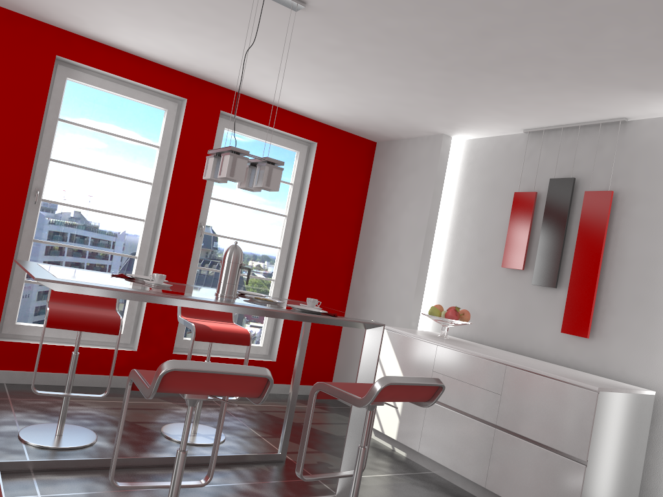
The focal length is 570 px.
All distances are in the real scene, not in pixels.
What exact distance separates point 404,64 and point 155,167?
2272mm

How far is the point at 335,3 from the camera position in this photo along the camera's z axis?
299 centimetres

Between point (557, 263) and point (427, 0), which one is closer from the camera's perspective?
point (427, 0)

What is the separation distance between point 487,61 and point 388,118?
5.25ft

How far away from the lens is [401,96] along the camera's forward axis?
428 cm

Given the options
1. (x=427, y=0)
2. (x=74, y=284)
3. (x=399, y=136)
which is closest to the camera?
(x=74, y=284)

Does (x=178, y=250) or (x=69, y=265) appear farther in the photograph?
(x=178, y=250)

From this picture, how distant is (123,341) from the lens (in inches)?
185

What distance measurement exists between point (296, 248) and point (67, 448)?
9.08 ft

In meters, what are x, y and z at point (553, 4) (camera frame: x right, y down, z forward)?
(1.01, -1.11, 2.60)

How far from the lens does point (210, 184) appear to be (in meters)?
5.01

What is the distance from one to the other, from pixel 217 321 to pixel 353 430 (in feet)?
4.45

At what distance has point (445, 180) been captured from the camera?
5.25 m

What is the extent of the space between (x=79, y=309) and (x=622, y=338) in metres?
3.34

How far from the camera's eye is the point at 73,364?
10.8 ft

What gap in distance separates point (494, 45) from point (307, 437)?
227cm

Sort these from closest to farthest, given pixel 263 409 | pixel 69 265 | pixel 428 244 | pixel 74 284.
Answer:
pixel 74 284
pixel 69 265
pixel 263 409
pixel 428 244

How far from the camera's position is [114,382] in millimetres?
4550

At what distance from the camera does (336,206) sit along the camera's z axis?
5630 millimetres

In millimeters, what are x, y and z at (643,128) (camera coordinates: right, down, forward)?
(2067, -795, 3800)

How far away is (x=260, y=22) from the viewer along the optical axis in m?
3.41

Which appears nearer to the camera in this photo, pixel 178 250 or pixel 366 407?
pixel 366 407

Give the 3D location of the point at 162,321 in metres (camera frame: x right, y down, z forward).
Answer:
(-1.40, 0.61, 4.75)
